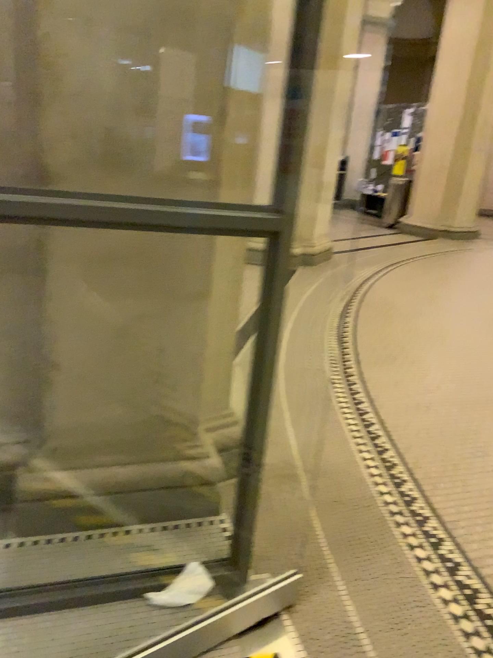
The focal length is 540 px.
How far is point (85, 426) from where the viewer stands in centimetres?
189

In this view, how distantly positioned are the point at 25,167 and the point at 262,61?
0.86m

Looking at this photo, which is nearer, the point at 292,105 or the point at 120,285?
the point at 292,105

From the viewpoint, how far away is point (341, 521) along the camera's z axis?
2061 mm

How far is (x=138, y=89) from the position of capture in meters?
1.58

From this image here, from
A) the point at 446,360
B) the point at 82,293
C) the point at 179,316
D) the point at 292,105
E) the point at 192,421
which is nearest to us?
the point at 292,105

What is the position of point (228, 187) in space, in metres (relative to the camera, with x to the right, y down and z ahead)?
(-0.06, -0.45, 1.83)

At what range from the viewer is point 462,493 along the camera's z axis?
7.59 ft

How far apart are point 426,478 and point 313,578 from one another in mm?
863

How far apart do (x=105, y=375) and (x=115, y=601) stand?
0.70 metres

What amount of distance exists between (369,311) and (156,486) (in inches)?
124

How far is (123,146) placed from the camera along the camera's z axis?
1625 millimetres

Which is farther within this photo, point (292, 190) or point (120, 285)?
point (120, 285)

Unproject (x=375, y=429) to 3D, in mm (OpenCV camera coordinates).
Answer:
(660, 548, 2779)

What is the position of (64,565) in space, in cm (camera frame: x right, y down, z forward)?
(-58, 78, 175)

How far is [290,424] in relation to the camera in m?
2.76

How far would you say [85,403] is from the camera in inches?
73.4

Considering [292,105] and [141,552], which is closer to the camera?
[292,105]

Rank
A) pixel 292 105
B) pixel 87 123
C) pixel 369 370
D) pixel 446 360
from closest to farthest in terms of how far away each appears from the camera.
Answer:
pixel 292 105, pixel 87 123, pixel 369 370, pixel 446 360

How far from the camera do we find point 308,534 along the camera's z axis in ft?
6.45

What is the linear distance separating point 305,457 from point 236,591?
0.89 metres

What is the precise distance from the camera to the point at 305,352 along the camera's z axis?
3.69 m

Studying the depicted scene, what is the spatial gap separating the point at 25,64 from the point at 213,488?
5.09ft
